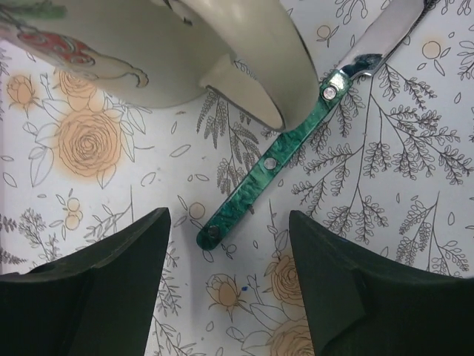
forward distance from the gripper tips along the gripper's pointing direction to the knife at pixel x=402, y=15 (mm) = 80
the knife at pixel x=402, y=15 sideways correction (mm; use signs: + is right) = +90
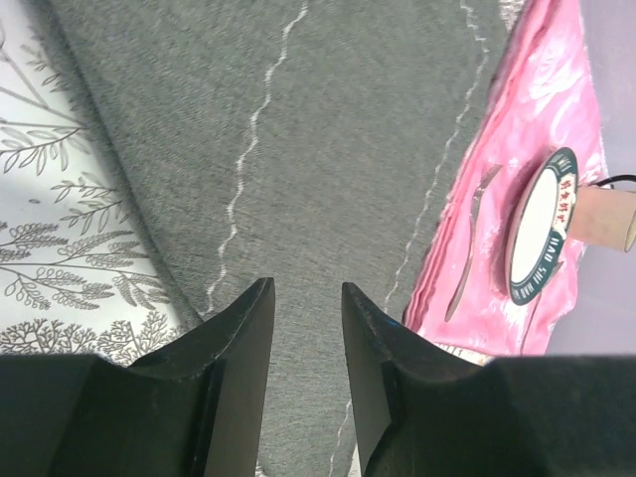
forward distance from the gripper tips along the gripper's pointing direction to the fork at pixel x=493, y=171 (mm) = 207
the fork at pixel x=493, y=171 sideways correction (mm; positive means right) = +175
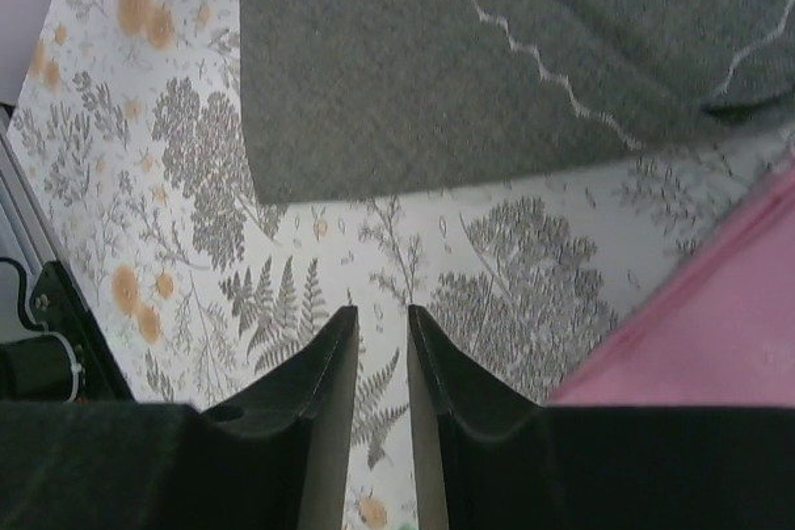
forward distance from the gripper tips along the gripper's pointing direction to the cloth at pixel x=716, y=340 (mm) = 10
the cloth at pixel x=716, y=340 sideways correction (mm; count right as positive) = +117
